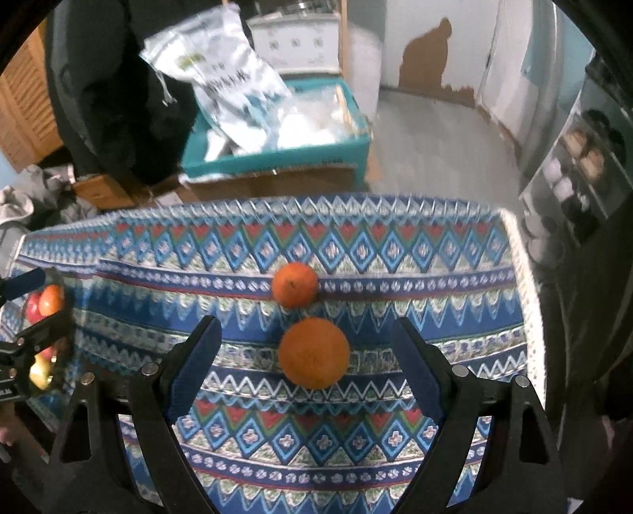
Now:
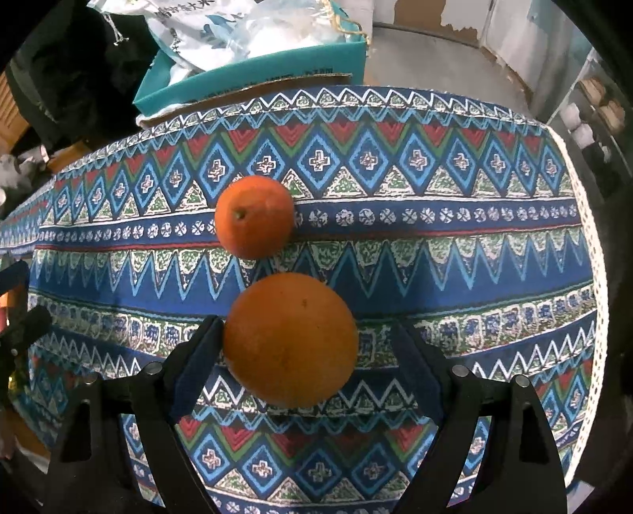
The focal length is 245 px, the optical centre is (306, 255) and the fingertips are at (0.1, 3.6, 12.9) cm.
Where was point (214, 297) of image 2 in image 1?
[264, 330]
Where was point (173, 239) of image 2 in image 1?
[235, 291]
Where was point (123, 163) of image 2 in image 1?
[190, 228]
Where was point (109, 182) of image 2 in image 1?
[176, 239]
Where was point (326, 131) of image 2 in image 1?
[337, 231]
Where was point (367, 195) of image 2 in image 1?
[359, 273]
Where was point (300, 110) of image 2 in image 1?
[322, 215]
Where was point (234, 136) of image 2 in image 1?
[279, 228]
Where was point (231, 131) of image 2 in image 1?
[277, 225]
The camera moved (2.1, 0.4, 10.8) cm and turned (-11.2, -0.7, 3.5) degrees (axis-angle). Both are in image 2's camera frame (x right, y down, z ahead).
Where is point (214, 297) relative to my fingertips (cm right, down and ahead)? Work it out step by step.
Same point in image 1: (264, 330)
Lens distortion: small
Without the rotation = (264, 330) rotated by (11.2, 0.7, -3.5) degrees = (272, 282)
Disparity in x = 272 − 214 = 58 px
Pixels from centre = 272 − 306 = -34 px
Depth = (focal length × move right − pixels from centre × move ahead) / disparity = (245 × 2.1 − (-34) × 10.8) / 58 = (514.5 − (-367.2)) / 58 = 881.7 / 58 = 15.2 cm
Right of the camera ≈ -6.1 cm
Down from the camera ≈ 2.7 cm
Offset = (right, down, depth) − fingertips = (-6.1, 2.7, 15.2) − (0.1, 3.6, 12.9) = (-6.2, -0.9, 2.3) cm
If I closed now, would that point be between the fingertips? no
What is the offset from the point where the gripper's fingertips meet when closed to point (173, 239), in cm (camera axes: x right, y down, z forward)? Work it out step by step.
Same point in image 1: (235, 291)
Lens distortion: too large to triangulate
Estimated depth ≈ 15.9 cm
Right of the camera ≈ -9.6 cm
Down from the camera ≈ -1.2 cm
Offset = (right, down, depth) − fingertips = (-9.6, -1.2, 15.9) − (0.1, 3.6, 12.9) = (-9.7, -4.8, 3.0) cm
If I closed now, would that point be between the fingertips? no
